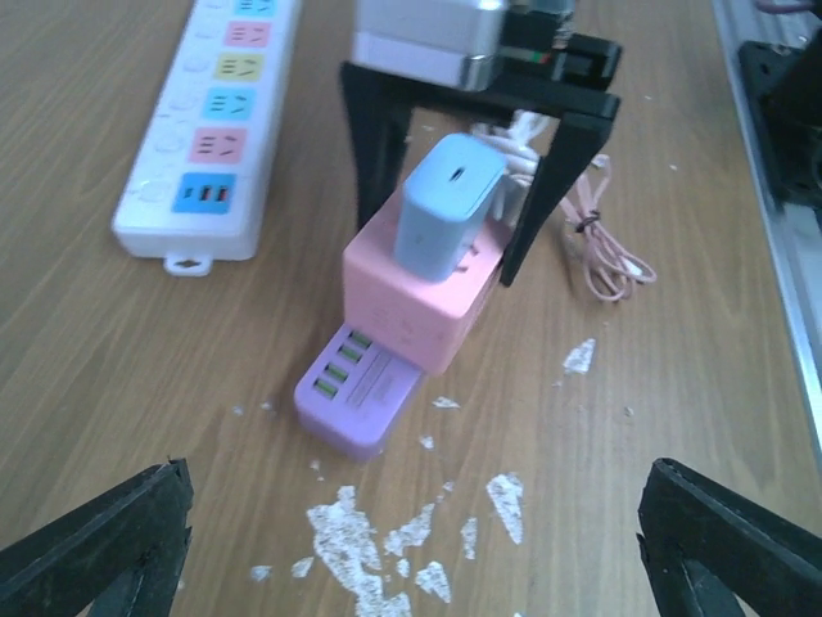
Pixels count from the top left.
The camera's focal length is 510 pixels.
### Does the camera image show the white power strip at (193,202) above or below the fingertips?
above

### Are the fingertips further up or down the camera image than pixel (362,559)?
up

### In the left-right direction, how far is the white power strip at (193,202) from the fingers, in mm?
131 millimeters left

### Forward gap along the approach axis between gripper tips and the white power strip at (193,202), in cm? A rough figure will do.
about 23 centimeters

